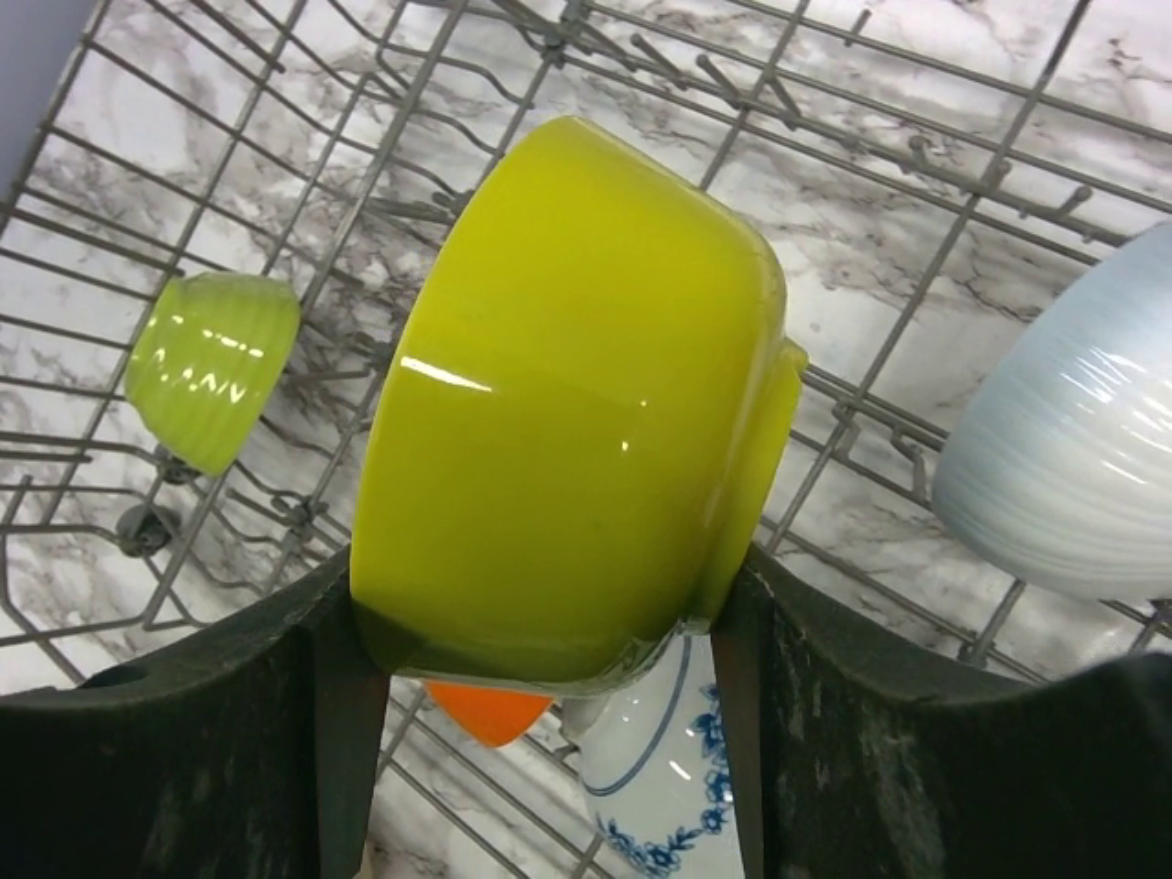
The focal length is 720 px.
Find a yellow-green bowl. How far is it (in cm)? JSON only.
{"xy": [213, 347], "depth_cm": 33.1}
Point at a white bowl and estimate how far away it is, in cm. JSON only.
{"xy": [1052, 486], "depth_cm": 18.8}
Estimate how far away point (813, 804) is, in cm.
8.8
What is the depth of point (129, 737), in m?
0.063
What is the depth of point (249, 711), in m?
0.084
